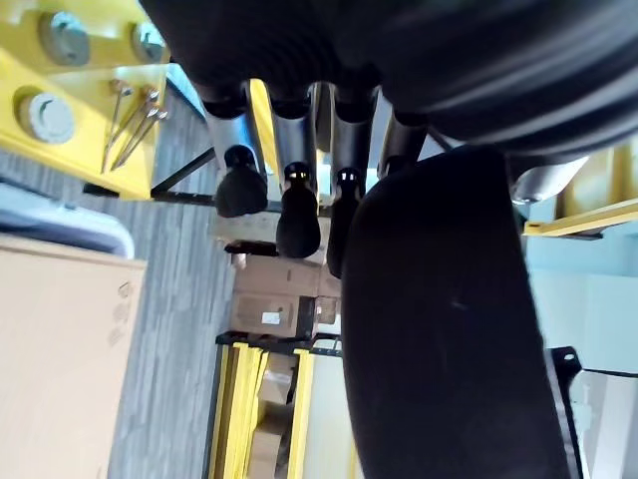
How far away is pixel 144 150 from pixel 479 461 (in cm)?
93.1

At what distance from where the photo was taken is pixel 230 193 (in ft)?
0.350

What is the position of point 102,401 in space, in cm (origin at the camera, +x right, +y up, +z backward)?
(-31.0, -19.6, -43.0)

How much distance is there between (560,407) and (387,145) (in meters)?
0.089

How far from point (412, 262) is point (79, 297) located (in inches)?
16.67

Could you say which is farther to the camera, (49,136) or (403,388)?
(49,136)

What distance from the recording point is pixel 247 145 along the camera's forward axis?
106 millimetres

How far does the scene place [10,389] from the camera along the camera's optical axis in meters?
0.295

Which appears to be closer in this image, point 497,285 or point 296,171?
point 497,285

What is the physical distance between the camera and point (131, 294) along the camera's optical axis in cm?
45.5

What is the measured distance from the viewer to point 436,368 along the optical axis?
76 millimetres

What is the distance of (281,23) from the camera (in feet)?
0.157

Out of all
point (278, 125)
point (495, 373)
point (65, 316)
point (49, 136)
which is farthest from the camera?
point (49, 136)

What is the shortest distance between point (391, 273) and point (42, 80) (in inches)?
30.72

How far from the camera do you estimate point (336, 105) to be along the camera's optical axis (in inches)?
3.80

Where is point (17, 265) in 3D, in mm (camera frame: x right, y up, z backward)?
(-285, -6, -285)

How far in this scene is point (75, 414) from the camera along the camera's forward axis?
1.264 ft

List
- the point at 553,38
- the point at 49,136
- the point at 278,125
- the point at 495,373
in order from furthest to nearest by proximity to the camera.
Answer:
1. the point at 49,136
2. the point at 278,125
3. the point at 495,373
4. the point at 553,38

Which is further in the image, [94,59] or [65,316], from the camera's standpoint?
[94,59]

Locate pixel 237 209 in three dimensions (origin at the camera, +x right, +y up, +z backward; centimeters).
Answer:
(-3.1, 1.8, -10.9)

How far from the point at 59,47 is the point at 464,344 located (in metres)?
0.836

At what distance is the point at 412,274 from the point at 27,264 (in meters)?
0.374

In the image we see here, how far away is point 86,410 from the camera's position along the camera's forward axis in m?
0.402
